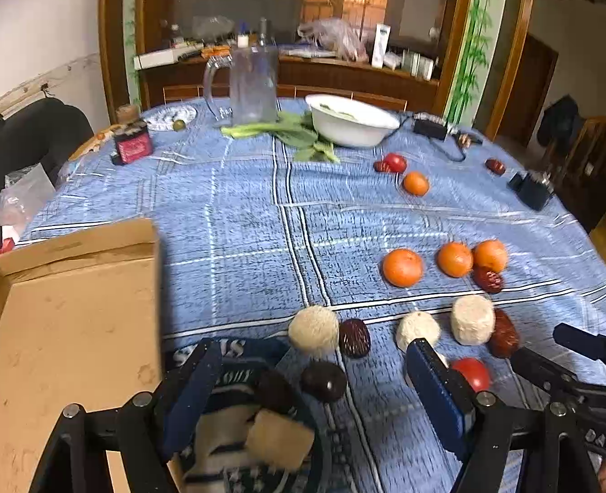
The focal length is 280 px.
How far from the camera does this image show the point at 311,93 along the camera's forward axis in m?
0.87

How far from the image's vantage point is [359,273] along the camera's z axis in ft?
0.75

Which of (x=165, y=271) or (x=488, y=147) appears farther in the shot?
(x=488, y=147)

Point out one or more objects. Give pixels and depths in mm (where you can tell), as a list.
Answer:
- beige chunk (279, 445): 111 mm
- open cardboard box (58, 336)
- black sofa (3, 151)

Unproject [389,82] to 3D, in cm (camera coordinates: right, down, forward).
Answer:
(29.3, -57.8, 81.6)

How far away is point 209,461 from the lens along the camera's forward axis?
0.377 ft

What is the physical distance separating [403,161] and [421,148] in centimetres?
13.3

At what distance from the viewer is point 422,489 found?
0.10 metres

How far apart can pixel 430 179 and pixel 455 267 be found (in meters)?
0.18

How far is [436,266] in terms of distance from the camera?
0.793 feet

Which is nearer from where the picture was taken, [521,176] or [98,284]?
[98,284]

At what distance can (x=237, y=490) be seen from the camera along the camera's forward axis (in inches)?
4.14

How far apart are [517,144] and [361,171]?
480.5 centimetres

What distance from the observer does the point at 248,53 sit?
34.3 cm

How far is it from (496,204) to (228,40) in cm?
113.2

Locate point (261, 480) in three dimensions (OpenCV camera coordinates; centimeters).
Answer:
(-2.5, 12.8, 11.1)

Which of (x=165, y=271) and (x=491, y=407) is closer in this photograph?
(x=491, y=407)

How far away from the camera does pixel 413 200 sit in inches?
12.68
